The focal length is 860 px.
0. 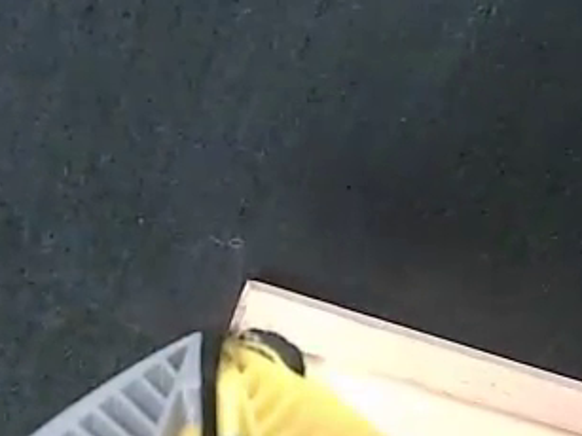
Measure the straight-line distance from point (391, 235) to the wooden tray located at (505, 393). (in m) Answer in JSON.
{"value_m": 0.042}

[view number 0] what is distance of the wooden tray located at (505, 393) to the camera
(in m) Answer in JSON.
{"value_m": 0.183}

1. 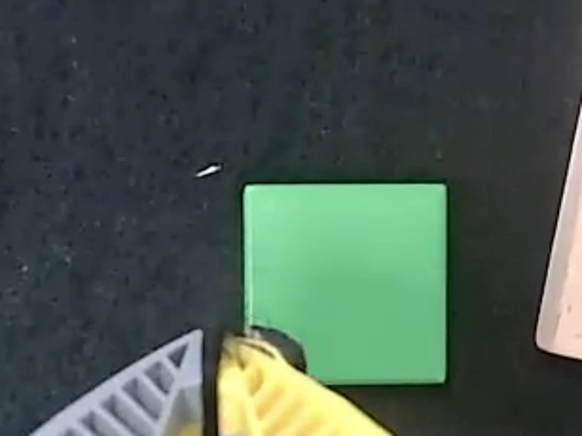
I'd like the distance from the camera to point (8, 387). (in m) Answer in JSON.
{"value_m": 0.157}

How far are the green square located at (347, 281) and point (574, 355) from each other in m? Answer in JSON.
{"value_m": 0.044}

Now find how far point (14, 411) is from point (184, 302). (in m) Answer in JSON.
{"value_m": 0.037}

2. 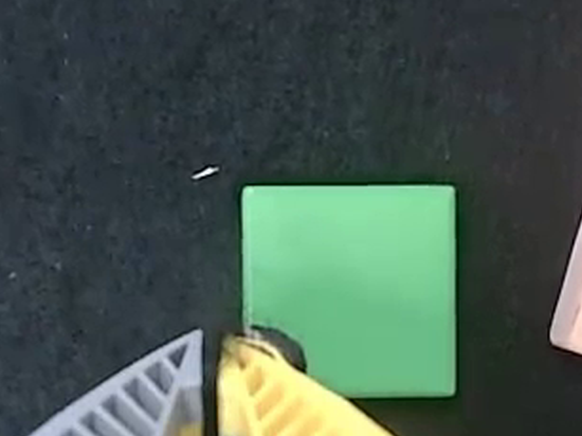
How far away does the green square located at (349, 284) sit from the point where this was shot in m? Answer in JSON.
{"value_m": 0.142}

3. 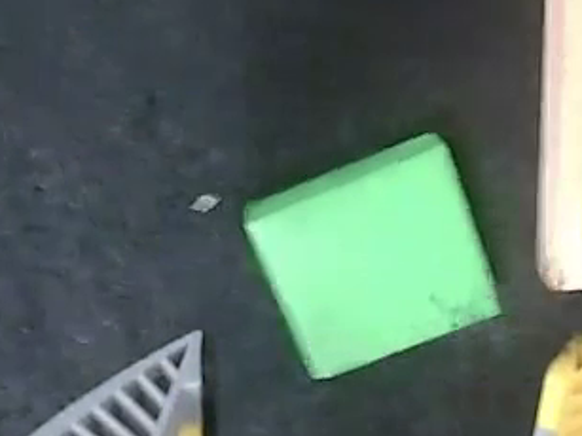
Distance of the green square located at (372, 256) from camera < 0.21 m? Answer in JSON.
{"value": true}

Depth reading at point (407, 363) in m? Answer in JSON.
{"value_m": 0.169}

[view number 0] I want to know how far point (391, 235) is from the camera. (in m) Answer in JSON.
{"value_m": 0.176}

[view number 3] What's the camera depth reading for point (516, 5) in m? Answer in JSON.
{"value_m": 0.141}

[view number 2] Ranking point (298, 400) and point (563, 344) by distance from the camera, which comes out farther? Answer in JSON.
{"value": "point (563, 344)"}

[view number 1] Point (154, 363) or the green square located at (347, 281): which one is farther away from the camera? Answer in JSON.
{"value": "green square located at (347, 281)"}

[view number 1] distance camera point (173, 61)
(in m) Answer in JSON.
{"value_m": 0.158}

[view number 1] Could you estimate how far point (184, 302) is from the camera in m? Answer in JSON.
{"value_m": 0.158}

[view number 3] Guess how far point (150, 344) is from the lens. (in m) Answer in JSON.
{"value_m": 0.164}

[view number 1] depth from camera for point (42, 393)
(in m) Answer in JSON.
{"value_m": 0.157}

